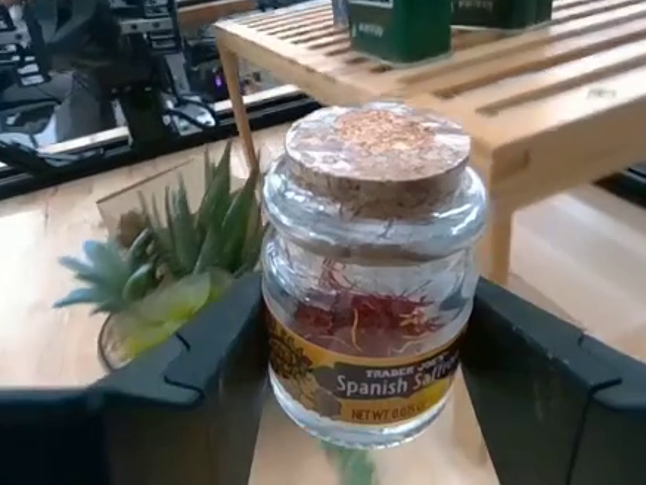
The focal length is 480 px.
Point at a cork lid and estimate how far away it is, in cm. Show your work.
Location: (378, 154)
Endpoints: (288, 159), (468, 159)
Size in the image = 468 − 288 = 180 px
Real size ≈ 2.8 cm
Depth = focal length × real size ÷ size in the image = 480 × 2.8 ÷ 180 = 7.5 cm
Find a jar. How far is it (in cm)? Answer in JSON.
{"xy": [372, 185], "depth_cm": 6.8}
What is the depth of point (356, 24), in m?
0.250
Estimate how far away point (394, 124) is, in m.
0.083
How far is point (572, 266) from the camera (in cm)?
35.0
